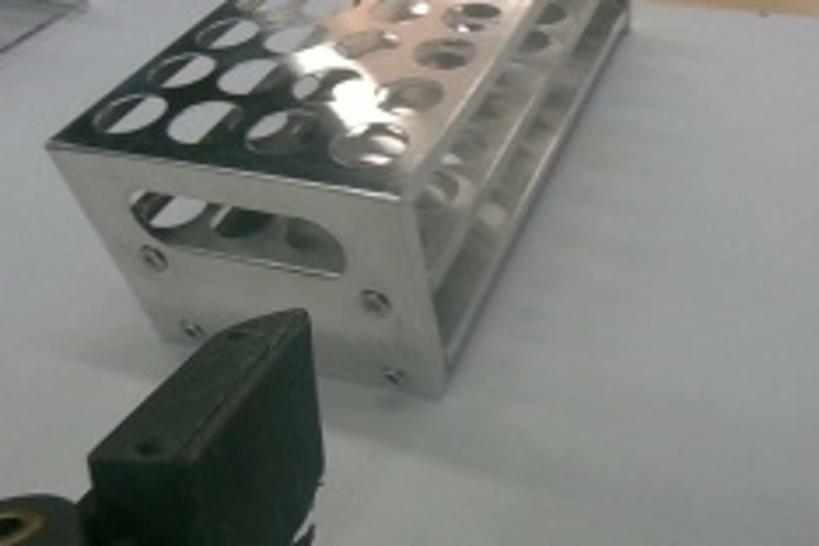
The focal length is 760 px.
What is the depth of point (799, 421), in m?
0.214
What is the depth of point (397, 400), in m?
0.228
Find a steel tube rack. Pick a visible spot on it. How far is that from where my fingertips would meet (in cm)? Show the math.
Where the fingertips would meet: at (584, 408), depth ~ 11.2 cm
Steel tube rack: at (358, 155), depth ~ 18.4 cm
Ahead = object depth - fingertip depth = 18.4 - 11.2 = 7.2 cm
Right of the fingertips ~ -4.9 cm
Down from the fingertips ~ -5.7 cm
Distance = sqrt(ahead**2 + right**2 + down**2) = sqrt(7.2**2 + (-4.9)**2 + (-5.7)**2) = 10.4 cm
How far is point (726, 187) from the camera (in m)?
0.288
